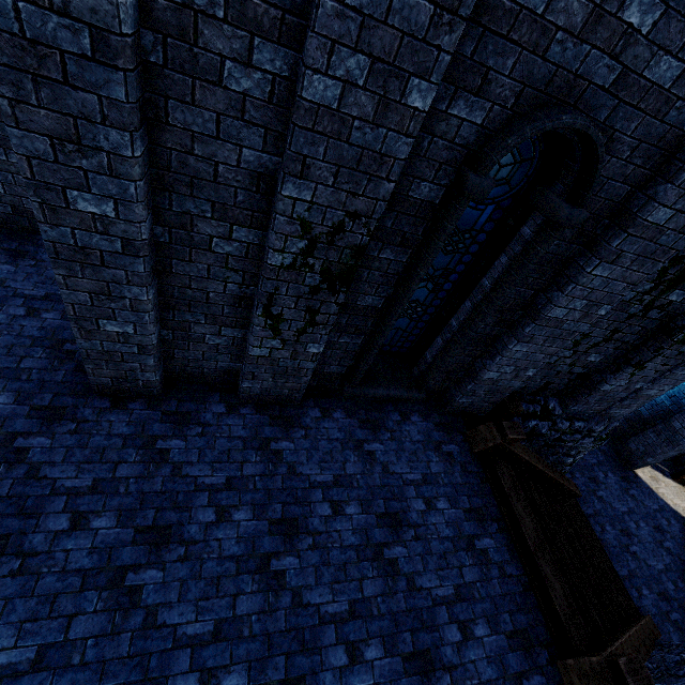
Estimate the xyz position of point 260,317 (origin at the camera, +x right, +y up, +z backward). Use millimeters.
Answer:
(-970, 298, -4059)

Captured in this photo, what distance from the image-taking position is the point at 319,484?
4.89 metres

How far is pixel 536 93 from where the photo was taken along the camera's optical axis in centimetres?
294

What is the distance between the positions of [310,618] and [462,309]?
4.30m

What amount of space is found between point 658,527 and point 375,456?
11095 mm

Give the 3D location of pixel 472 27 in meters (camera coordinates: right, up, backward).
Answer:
(0.97, 2.34, -2.54)

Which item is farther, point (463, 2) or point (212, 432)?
point (212, 432)

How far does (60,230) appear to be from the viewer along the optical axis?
297cm

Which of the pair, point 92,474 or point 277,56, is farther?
point 92,474

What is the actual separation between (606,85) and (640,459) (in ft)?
42.1

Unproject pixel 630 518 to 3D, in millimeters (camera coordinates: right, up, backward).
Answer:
(8705, -5313, -10336)

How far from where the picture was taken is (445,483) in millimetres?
5574

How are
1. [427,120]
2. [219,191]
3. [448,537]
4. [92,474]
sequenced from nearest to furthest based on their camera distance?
[427,120], [219,191], [92,474], [448,537]

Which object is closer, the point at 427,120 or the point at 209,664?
the point at 427,120

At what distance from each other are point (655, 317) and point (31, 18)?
8050mm

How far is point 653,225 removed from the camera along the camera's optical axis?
383cm

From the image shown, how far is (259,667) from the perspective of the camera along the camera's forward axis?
3.47 m

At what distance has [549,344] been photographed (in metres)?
5.32

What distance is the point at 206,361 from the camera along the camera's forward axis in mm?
4953

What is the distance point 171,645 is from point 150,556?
867 mm

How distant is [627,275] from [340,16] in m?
4.45

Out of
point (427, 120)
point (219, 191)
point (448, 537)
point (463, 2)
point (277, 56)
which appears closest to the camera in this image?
point (463, 2)

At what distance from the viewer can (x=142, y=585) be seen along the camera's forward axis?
3.59 metres
